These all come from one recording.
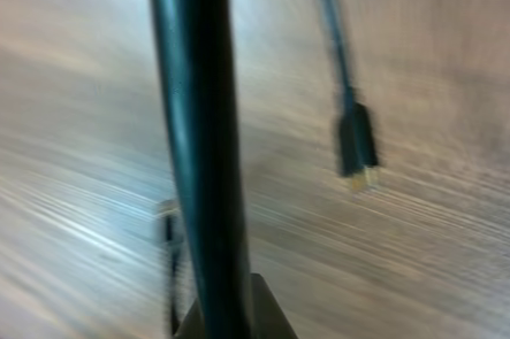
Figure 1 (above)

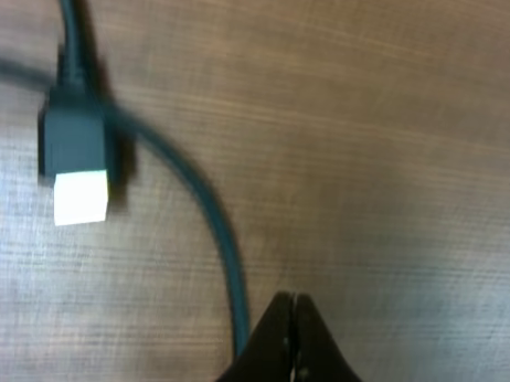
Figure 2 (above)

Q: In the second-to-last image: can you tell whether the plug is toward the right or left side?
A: Right
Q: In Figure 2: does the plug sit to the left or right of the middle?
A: Left
